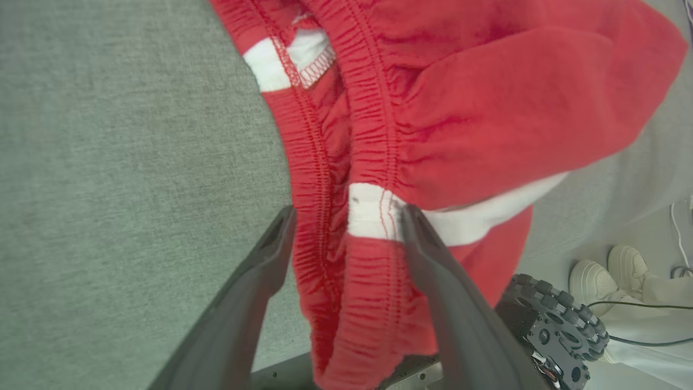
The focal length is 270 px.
Input: How far off is the waistband at x=374, y=162 from pixel x=216, y=161, in cm? Round it. Return JSON.
Output: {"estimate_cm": 7}
Input: From where this photo was taken, how far away is the waistband at x=374, y=162, in cm? Round it. Return JSON.
Output: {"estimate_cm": 11}
Input: From the viewpoint of this shot, is pixel x=109, y=134 under 20 centimeters away? Return JSON.
Output: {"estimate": true}
Input: Could you work out the distance between pixel x=253, y=21 and pixel x=109, y=134, in cm? Round it. Return JSON.
Output: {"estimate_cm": 8}
Input: What is the distance between the camera and pixel x=173, y=229, in cm? Round it. Return JSON.
Output: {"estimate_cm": 11}
